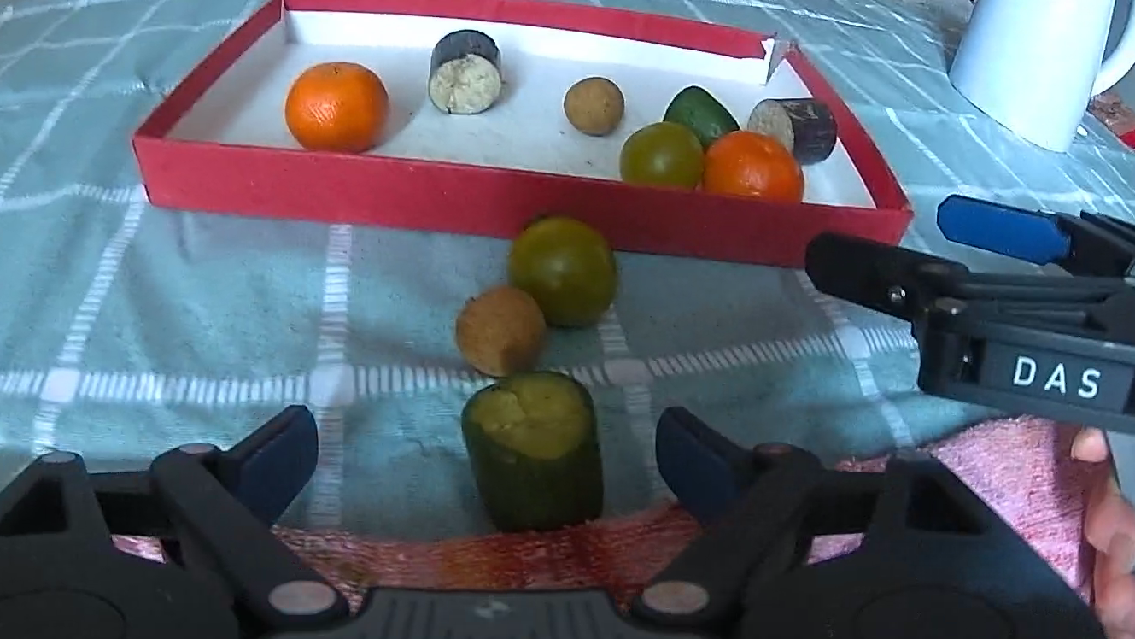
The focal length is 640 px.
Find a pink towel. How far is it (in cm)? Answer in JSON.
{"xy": [1012, 461], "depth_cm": 14.7}
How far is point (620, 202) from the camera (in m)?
0.218
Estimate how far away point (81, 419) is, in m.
0.158
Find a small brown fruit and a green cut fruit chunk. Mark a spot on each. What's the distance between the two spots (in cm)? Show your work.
Small brown fruit: at (500, 326), depth ≈ 17.8 cm
Green cut fruit chunk: at (529, 430), depth ≈ 13.6 cm
Gap across the image ≈ 2.0 cm
Depth gap = 17.8 − 13.6 = 4.2 cm
Distance = √(gap across the image² + depth gap²) = √(2.0² + 4.2²) = 4.7 cm
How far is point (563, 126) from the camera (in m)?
0.307
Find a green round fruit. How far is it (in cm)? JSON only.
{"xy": [661, 153], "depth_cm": 24.3}
